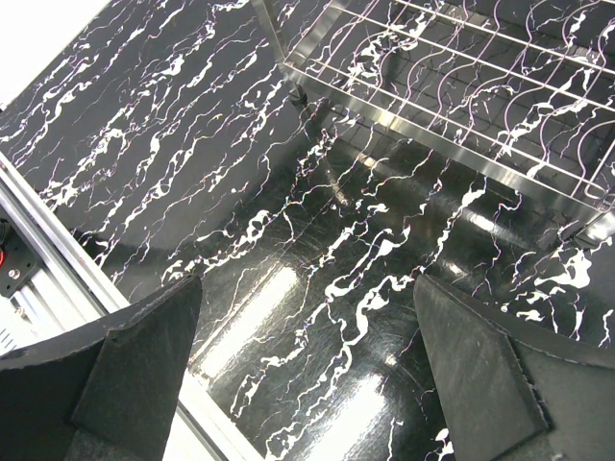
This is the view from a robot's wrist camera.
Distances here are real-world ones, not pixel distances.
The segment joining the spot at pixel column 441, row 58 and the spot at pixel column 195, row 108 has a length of 34.9 centimeters.
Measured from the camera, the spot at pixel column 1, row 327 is 51.1 centimeters away.
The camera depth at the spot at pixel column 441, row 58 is 48.2 centimeters.
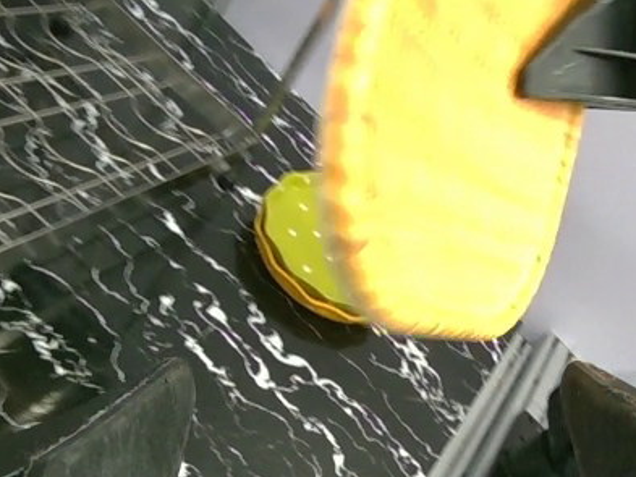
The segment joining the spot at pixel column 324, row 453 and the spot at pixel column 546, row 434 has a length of 23.5 centimeters.
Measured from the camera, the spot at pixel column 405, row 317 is 19.9 centimeters away.
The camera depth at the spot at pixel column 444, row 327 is 22.3 centimeters.
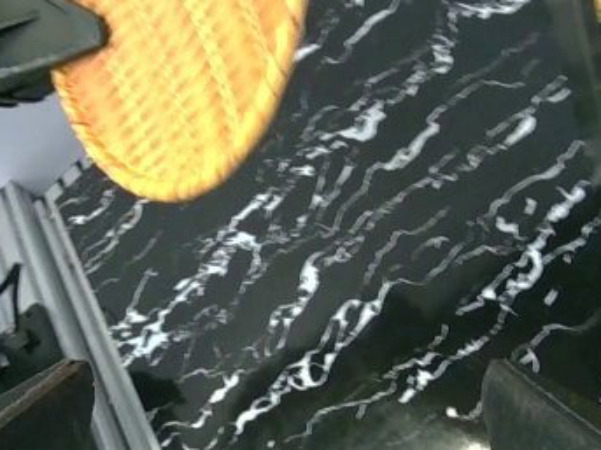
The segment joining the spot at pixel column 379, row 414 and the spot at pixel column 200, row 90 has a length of 26.4 centimeters.
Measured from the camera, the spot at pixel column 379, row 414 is 44.8 centimeters away.
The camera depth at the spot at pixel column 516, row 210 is 47.1 centimeters.
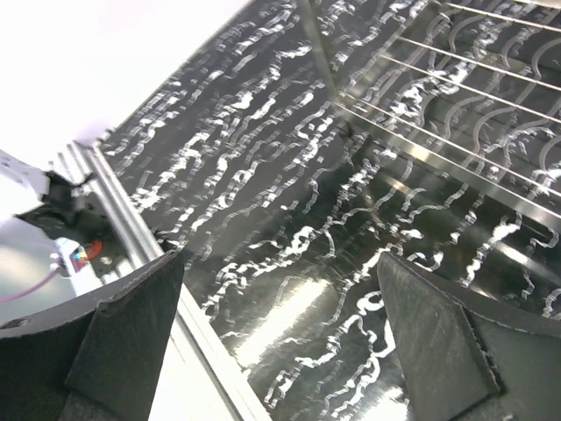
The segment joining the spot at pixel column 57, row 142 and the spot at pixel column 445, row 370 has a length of 95.3 centimeters.
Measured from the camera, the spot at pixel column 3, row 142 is 74.5 centimeters away.
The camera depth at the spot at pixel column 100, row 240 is 63.1 centimeters.
